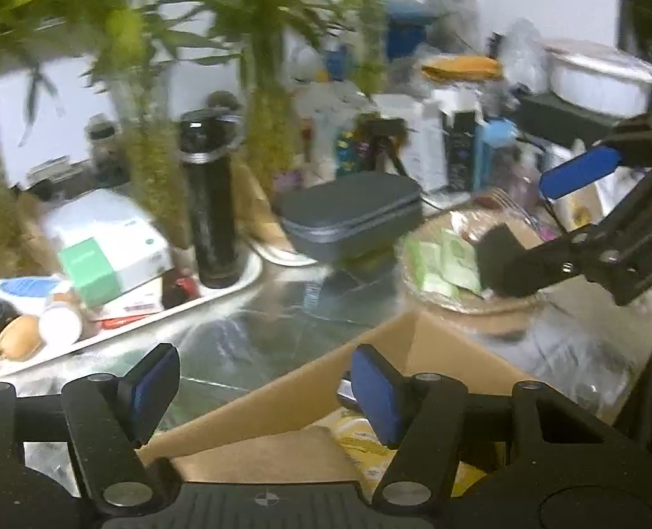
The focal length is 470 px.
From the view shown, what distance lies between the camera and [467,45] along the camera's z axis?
132.7 cm

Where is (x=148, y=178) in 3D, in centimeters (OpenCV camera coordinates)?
(-26.0, -12.7, 64.7)

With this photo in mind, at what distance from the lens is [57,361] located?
0.50 meters

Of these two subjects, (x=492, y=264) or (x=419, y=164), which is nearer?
(x=492, y=264)

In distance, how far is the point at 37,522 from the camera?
0.154 ft

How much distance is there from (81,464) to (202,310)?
557 mm

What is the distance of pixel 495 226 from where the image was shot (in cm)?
64.3

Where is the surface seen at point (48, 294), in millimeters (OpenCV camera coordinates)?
(-361, 43, 537)

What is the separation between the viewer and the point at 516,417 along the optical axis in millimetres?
82

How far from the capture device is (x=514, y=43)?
3.043ft

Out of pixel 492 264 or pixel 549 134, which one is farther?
pixel 549 134

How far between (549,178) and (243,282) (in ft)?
1.50

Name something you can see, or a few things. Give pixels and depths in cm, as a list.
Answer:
- woven plate [454,293]: 60.1 cm
- cardboard box [270,407]: 28.6 cm
- yellow wipes pack [359,442]: 27.3 cm

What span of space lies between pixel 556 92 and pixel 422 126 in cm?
30.1

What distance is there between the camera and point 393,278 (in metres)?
0.66

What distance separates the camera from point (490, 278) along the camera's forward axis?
602mm

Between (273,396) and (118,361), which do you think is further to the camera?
(118,361)

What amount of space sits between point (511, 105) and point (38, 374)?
2.934 feet
